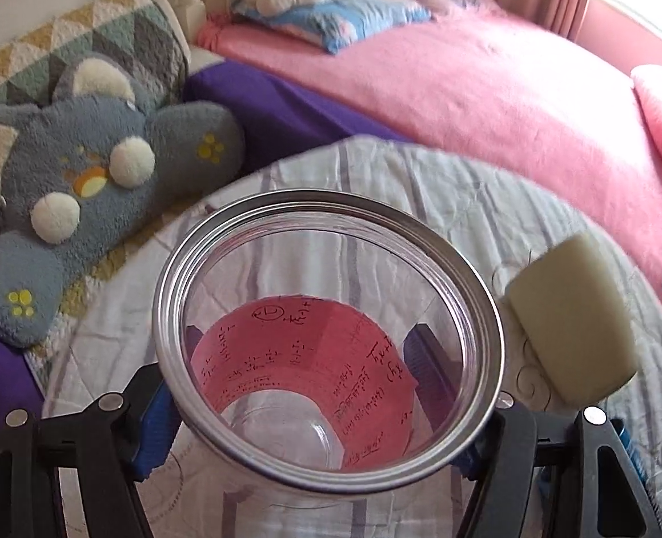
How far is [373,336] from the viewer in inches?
4.43

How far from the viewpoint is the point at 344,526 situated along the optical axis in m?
0.15

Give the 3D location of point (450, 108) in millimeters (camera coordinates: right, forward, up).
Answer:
(260, 656, 331)

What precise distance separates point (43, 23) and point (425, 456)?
0.98 metres

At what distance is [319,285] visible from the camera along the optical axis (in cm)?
22.7

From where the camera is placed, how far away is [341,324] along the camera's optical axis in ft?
0.38

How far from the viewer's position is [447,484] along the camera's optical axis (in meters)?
0.17

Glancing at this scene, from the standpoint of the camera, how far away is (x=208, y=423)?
6.6cm

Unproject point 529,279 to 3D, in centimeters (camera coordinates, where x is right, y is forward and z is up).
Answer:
(12.7, 19.9, -0.9)

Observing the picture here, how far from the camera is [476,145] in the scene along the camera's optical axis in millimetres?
593

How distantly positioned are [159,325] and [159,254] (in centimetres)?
18.5

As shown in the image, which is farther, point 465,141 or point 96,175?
point 465,141

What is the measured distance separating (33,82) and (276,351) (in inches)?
29.71

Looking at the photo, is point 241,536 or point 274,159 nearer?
point 241,536

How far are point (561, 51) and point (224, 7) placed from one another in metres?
1.50

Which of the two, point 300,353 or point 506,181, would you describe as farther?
point 506,181

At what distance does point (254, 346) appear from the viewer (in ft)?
0.40
